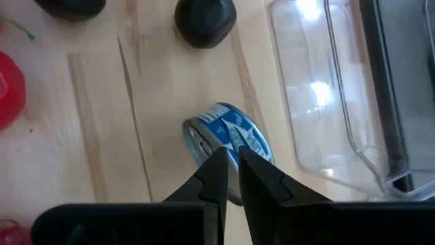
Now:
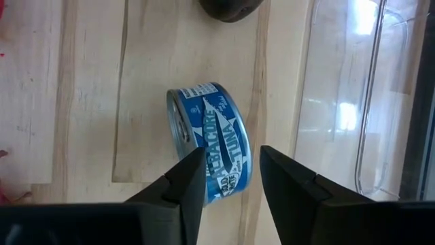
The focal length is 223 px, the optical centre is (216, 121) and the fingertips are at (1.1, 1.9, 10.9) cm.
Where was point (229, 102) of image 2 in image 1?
[243, 116]
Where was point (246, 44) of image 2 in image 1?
[227, 62]
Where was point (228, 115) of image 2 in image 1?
[246, 127]
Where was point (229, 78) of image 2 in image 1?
[223, 94]
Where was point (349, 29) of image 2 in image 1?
[303, 24]
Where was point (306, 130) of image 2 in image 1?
[296, 114]
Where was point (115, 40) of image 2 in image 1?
[121, 89]
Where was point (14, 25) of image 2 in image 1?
[35, 103]
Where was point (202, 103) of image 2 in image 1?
[223, 123]
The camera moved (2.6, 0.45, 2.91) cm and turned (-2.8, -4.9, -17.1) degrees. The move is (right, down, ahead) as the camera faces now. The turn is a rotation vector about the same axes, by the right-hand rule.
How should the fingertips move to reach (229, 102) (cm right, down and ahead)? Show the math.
In image 1: (243, 116)
Lens distortion: small
Corrected for the turn = (243, 116) rotated by (2.8, 4.9, 17.1) degrees = (264, 116)
Parallax in x = 264 − 229 = 35 px
Pixels from centre = 264 − 216 = 48 px
Depth = (focal length × move right − pixels from centre × move ahead) ÷ parallax = (223 × 2.6 − 48 × 2.91) ÷ 35 = (579.8 − 139.68) ÷ 35 = 440.12 ÷ 35 = 12.6 cm
Right of the camera = (x − centre x) × depth ÷ focal length = (229 − 216) × 12.6 ÷ 223 = 0.7 cm
Down from the camera = (y − centre y) × depth ÷ focal length = (102 − 121) × 12.6 ÷ 223 = -1.1 cm
From the fingertips = (right, down, depth) − fingertips = (0.7, -1.1, 12.6) − (1.1, 1.9, 10.9) = (-0.4, -3.0, 1.7) cm
Between the fingers? no
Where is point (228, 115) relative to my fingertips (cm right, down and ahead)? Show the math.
In image 1: (246, 127)
Lens distortion: small
Corrected for the turn = (246, 127) rotated by (2.8, 4.9, 17.1) degrees = (264, 128)
Parallax in x = 264 − 228 = 36 px
Pixels from centre = 264 − 216 = 48 px
Depth = (focal length × move right − pixels from centre × move ahead) ÷ parallax = (223 × 2.6 − 48 × 2.91) ÷ 36 = (579.8 − 139.68) ÷ 36 = 440.12 ÷ 36 = 12.2 cm
Right of the camera = (x − centre x) × depth ÷ focal length = (228 − 216) × 12.2 ÷ 223 = 0.7 cm
Down from the camera = (y − centre y) × depth ÷ focal length = (115 − 121) × 12.2 ÷ 223 = -0.3 cm
From the fingertips = (right, down, depth) − fingertips = (0.7, -0.3, 12.2) − (1.1, 1.9, 10.9) = (-0.4, -2.2, 1.3) cm
Between the fingers? no
